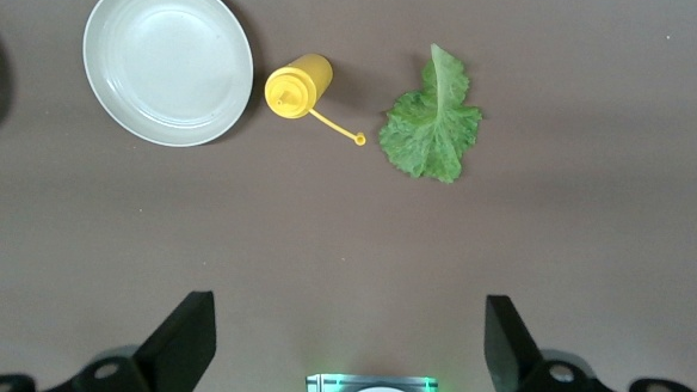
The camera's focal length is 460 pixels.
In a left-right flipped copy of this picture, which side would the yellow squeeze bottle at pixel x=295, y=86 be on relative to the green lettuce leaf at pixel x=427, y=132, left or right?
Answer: right
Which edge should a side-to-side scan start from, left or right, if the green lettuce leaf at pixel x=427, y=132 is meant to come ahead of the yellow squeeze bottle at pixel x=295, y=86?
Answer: right
